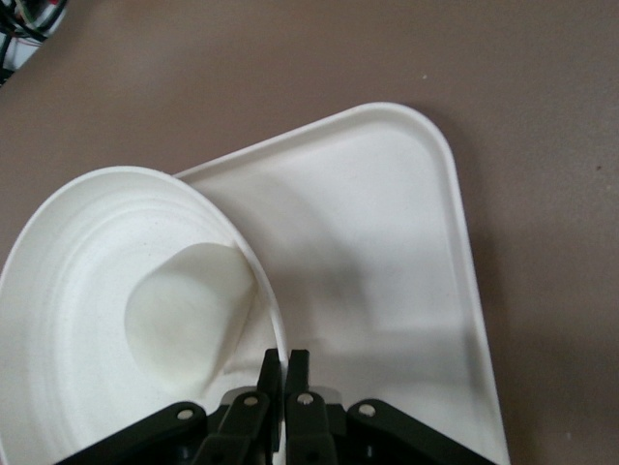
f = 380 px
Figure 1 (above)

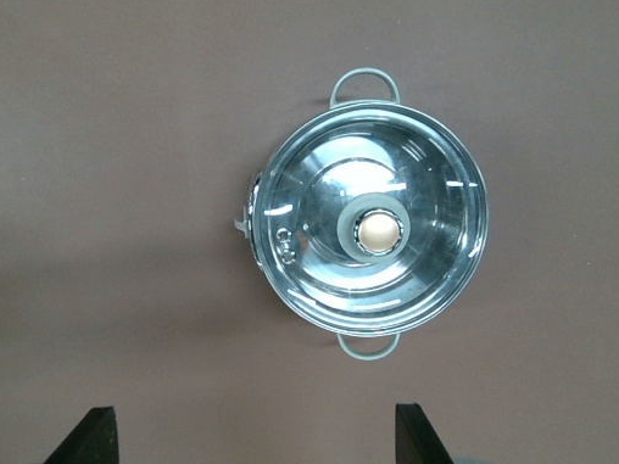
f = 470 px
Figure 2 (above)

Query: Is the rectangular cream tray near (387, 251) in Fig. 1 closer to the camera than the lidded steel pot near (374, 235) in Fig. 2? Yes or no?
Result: yes
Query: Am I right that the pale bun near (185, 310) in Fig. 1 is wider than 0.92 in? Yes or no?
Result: yes
